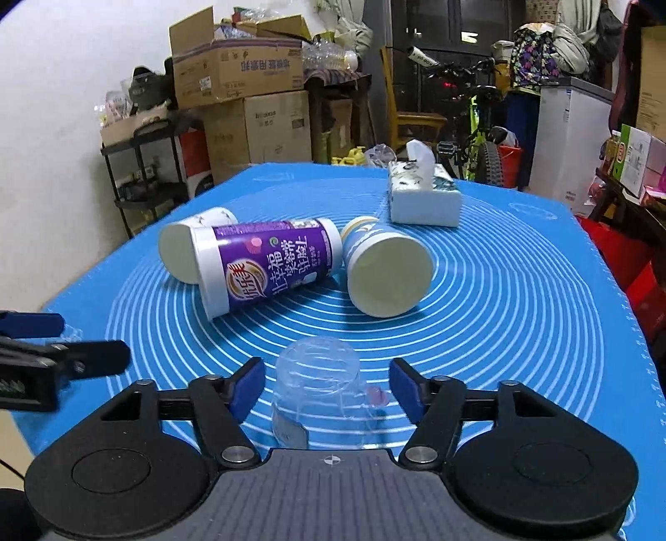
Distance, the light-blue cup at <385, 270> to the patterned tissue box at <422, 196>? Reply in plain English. The distance is about 17.5 centimetres.
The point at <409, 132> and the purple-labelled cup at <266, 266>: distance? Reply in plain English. About 216.7 centimetres apart.
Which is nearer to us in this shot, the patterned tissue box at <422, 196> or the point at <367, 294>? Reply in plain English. Closer: the point at <367, 294>
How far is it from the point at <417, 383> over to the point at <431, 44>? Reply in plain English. About 326.6 centimetres.
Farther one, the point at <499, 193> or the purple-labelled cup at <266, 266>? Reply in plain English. I think the point at <499, 193>.
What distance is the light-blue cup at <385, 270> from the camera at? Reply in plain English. Maybe 22.7 centimetres.
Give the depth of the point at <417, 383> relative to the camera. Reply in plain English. It's 10.3 centimetres away.
